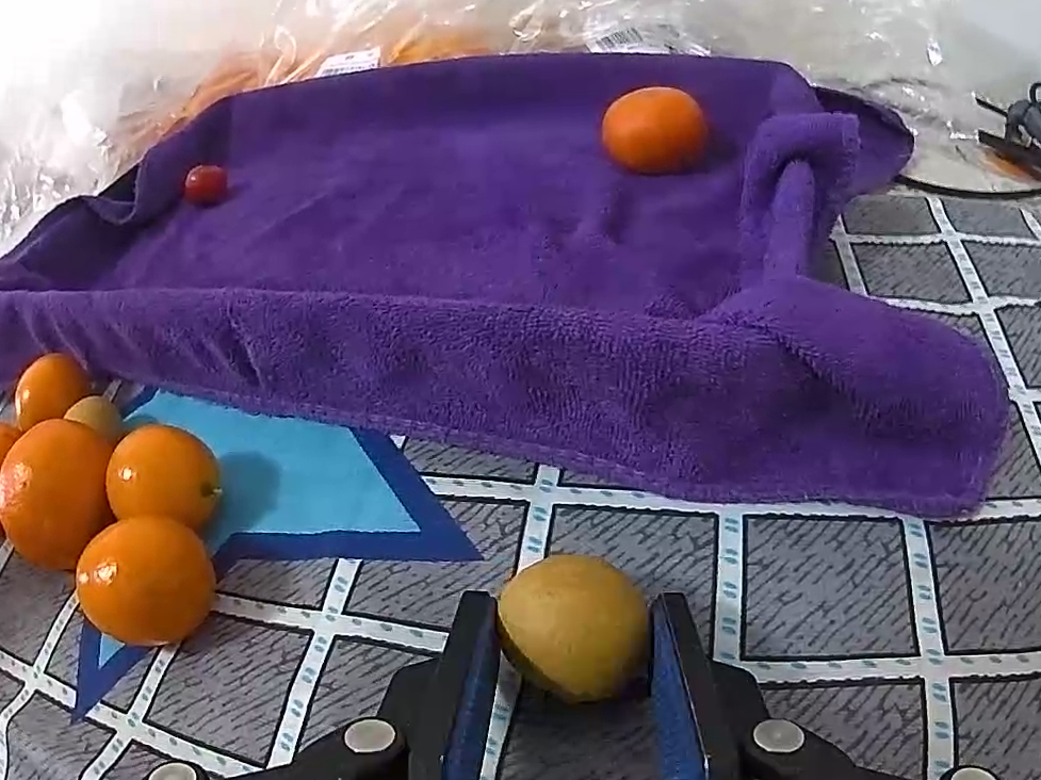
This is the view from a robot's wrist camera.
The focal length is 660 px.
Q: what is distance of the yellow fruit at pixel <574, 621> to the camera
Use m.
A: 0.106 m
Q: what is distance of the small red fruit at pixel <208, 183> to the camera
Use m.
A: 0.273 m
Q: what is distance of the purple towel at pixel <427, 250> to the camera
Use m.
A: 0.217 m
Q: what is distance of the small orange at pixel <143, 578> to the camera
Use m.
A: 0.119 m
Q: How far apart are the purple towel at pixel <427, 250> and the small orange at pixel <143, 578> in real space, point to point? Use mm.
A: 144 mm
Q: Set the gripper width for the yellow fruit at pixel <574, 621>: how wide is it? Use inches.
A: 1.0 in
